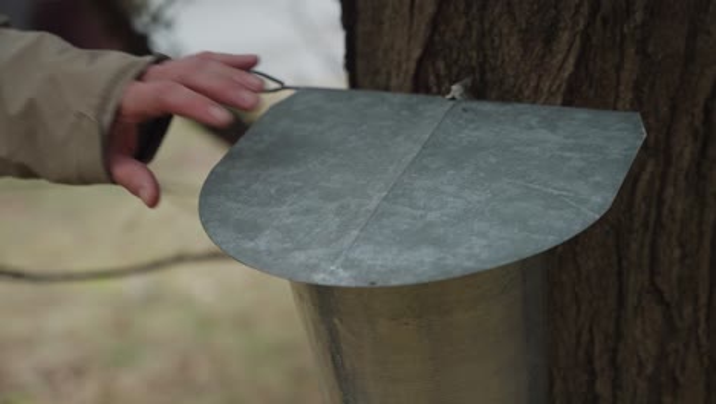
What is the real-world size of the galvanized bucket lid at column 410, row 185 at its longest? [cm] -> 29
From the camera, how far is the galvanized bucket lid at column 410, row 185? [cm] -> 88
